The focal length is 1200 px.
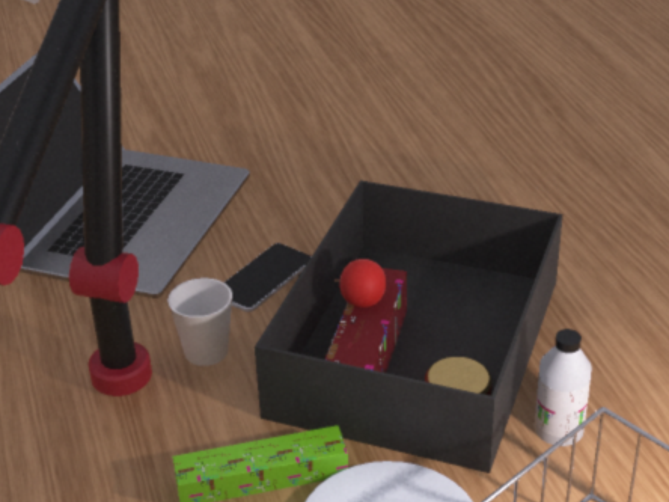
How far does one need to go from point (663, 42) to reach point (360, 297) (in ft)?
3.684

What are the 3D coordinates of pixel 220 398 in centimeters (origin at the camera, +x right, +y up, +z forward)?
(-14.9, -19.3, 157.2)

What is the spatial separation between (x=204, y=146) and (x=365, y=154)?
11.22 inches

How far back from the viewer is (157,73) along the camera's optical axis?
2338 millimetres

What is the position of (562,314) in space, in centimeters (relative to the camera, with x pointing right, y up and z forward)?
(32.1, -8.9, 169.5)

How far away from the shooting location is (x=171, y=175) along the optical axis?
2002mm

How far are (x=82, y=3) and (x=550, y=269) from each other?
0.734 metres

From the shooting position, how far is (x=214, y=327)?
5.192 ft

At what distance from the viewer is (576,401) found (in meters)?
1.446

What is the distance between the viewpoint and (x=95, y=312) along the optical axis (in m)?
1.522

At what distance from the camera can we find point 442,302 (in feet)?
5.642

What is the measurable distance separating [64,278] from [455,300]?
582mm

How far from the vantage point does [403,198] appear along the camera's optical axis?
1.759m

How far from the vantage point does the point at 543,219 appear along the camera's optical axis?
1696 mm

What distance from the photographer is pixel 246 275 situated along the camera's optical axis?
5.830 ft

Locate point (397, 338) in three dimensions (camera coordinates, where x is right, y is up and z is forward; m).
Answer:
(0.086, -0.120, 1.651)

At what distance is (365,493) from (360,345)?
0.202 metres
